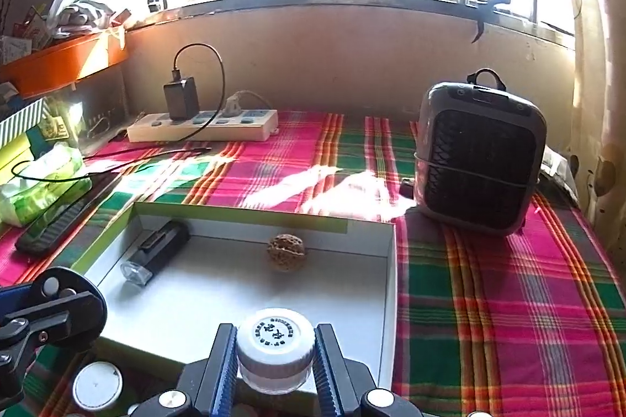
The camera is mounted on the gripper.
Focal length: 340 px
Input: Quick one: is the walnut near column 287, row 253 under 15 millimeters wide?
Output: Nope.
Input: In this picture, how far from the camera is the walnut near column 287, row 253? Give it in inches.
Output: 9.9 inches.
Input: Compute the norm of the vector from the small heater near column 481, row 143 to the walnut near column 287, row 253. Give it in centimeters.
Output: 18.5 centimeters.
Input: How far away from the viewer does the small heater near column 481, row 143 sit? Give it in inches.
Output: 9.1 inches.
